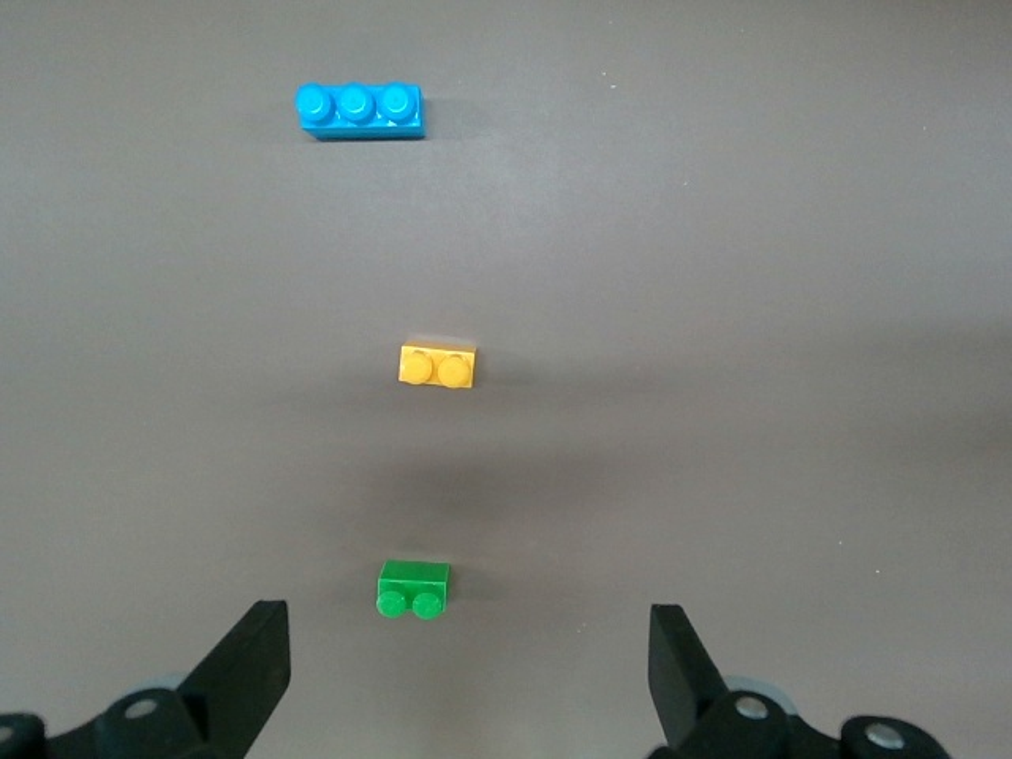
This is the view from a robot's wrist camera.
Toward the blue three-stud brick at (359, 109) in the image: is the yellow block at (440, 366) moved up or down? -> up
The green two-stud brick at (415, 587) needs to end up where the blue three-stud brick at (359, 109) is; how far left/right, up/down and forward/back should it go by the camera's axes? -> left by 2.8cm / up by 39.7cm / back by 9.4cm
Is the green two-stud brick at (415, 587) narrow enough for a parallel gripper with a 10cm stroke? True or false? -> true
